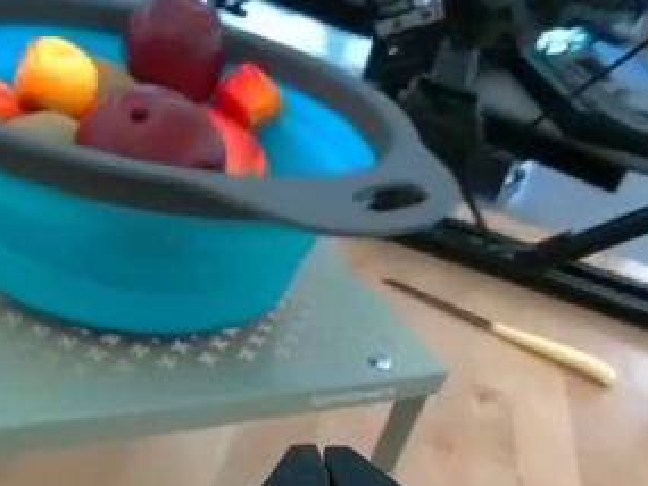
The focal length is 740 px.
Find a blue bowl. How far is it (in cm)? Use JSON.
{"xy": [135, 246], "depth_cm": 21.5}
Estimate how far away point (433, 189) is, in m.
0.229
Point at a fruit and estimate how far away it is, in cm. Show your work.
Pixel: (176, 30)
Edge pixels: (129, 25), (221, 58)
Size in the image = sqrt((221 - 129)**2 + (58 - 25)**2) = 98 px
True size ~ 4.1 cm
Distance = focal length * true size / size in the image = 740 * 4.1 / 98 = 31.0 cm
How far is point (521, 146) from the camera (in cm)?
108.3
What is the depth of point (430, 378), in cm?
29.9
